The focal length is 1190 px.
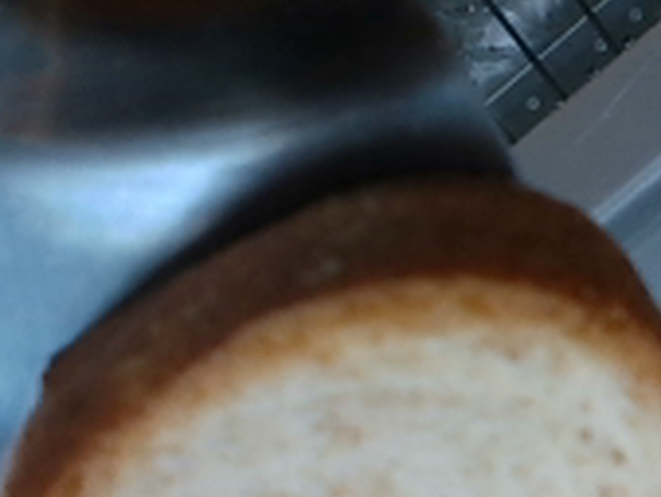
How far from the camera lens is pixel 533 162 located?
0.210 metres

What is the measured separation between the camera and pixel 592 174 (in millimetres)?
204

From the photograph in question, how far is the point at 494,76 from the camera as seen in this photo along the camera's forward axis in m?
0.382

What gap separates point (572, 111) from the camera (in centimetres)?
21.0

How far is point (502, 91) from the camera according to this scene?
38.5 centimetres

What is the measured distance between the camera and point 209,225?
75 mm
